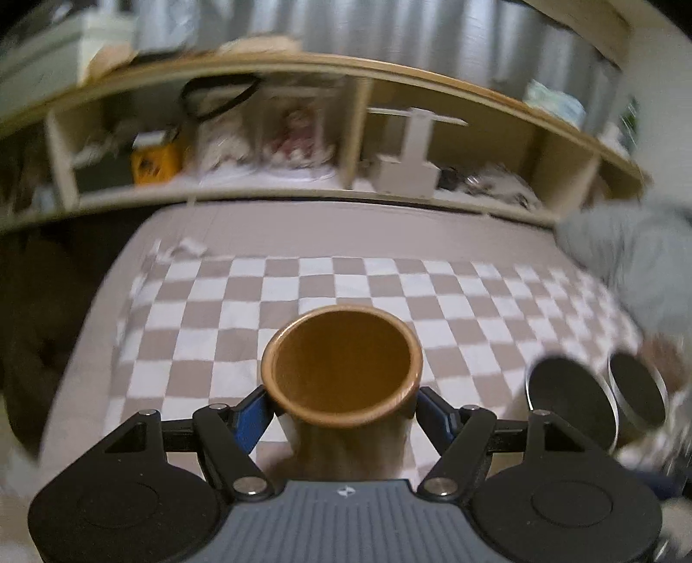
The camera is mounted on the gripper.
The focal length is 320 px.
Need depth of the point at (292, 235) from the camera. 0.517 m
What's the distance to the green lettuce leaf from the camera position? No green lettuce leaf in view, so I can't say.
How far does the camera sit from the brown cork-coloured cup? 0.166 m
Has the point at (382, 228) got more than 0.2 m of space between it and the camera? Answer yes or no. yes
